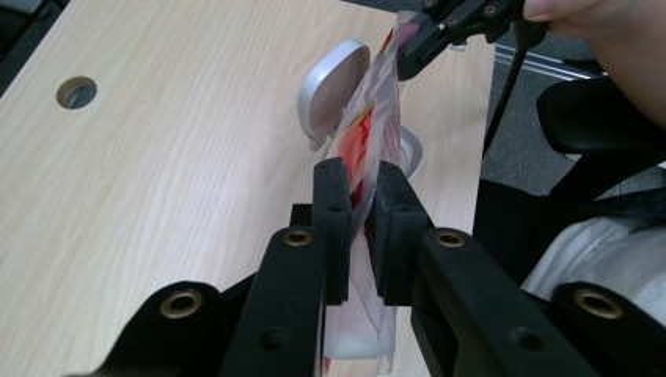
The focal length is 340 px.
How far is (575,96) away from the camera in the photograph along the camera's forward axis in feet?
1.267

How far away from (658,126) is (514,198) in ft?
0.570

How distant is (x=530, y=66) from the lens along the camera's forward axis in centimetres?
124.8

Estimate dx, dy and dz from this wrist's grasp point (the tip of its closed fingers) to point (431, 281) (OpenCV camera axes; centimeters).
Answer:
(1.1, 1.2, -4.2)

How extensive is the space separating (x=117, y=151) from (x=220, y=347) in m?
0.427

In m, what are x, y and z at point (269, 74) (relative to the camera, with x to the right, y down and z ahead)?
(-0.084, -0.151, 0.451)

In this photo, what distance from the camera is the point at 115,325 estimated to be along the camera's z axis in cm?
34.2

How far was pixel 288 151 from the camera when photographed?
1.356 ft

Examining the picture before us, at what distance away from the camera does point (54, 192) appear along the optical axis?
38.6 centimetres

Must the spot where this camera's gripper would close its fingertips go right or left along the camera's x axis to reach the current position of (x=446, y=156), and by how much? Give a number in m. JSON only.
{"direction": "right", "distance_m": 0.131}

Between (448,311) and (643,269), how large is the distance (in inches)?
14.59

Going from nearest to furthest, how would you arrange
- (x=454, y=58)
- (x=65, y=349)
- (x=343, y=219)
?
(x=343, y=219) < (x=65, y=349) < (x=454, y=58)

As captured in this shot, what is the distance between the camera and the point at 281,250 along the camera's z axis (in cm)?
7.4

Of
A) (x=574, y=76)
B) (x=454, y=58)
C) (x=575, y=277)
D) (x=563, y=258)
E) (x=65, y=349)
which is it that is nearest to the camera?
(x=65, y=349)

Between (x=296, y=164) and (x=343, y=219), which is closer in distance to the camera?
(x=343, y=219)

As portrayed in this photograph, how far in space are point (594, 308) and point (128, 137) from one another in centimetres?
46.8

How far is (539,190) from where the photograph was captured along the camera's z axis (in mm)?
1076

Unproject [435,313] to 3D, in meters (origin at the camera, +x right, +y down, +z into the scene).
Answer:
(0.023, 0.028, 0.076)

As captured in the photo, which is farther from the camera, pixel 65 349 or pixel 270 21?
pixel 270 21

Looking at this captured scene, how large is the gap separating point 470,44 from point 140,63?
45.3 cm

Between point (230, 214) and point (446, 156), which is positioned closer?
point (230, 214)

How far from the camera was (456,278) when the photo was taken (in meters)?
0.064

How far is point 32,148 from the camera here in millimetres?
404

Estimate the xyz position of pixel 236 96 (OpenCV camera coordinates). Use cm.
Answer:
(-12.4, -11.8, 43.8)

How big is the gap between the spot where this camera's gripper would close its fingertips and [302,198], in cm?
28.4

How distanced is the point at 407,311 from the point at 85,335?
32.6 cm

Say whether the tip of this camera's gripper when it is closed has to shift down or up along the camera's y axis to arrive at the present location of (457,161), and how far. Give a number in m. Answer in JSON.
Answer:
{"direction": "up", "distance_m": 0.041}
